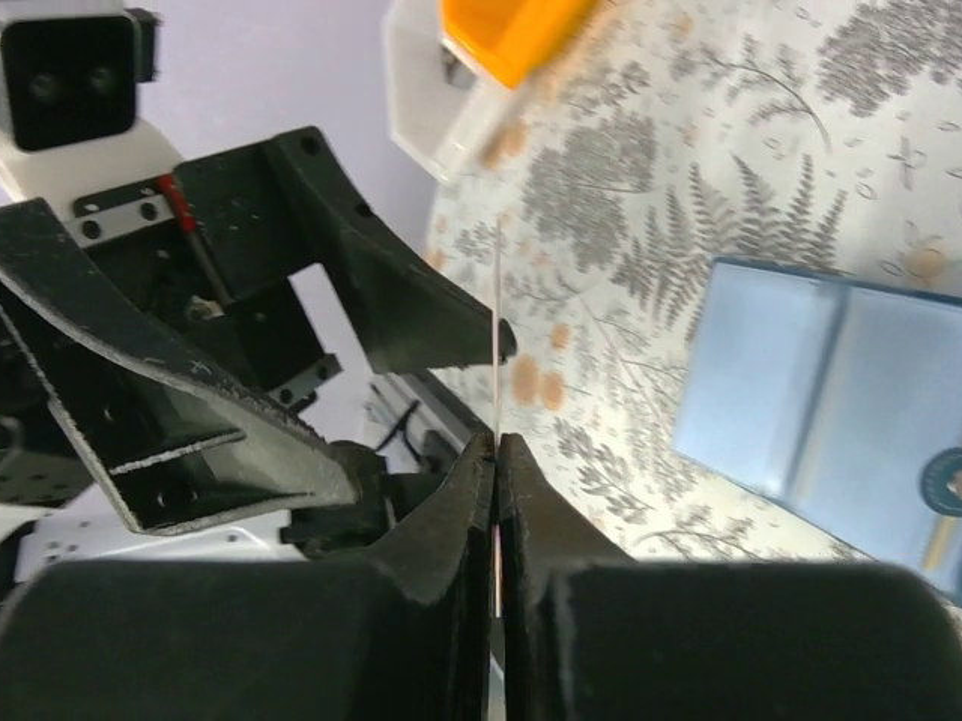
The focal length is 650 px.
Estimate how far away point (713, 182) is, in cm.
34.2
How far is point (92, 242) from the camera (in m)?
0.20
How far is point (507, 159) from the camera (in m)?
0.55
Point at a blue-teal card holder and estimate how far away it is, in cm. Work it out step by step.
Pixel: (878, 398)
Edge pixels: (856, 546), (904, 290)
Apparent size = sqrt((904 - 856)^2 + (546 - 290)^2) = 260 px
Real size ≈ 9.8 cm
Depth = focal length * real size / apparent size = 650 * 9.8 / 260 = 24.5 cm
